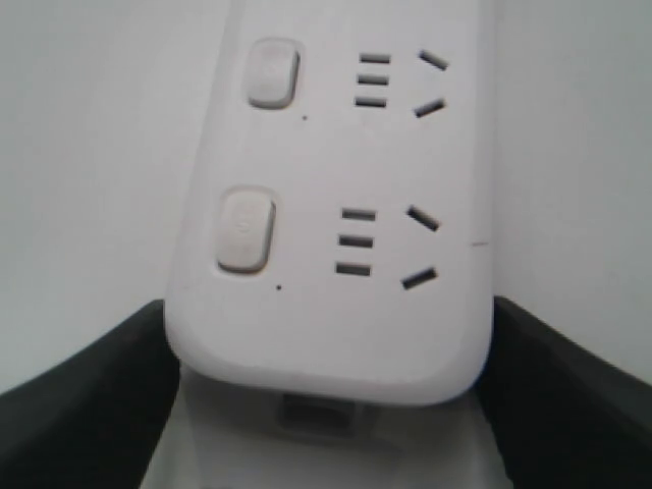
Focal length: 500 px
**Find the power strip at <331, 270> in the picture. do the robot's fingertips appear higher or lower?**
lower

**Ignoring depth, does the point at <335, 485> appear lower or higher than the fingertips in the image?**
lower

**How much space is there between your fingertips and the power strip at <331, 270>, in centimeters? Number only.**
3

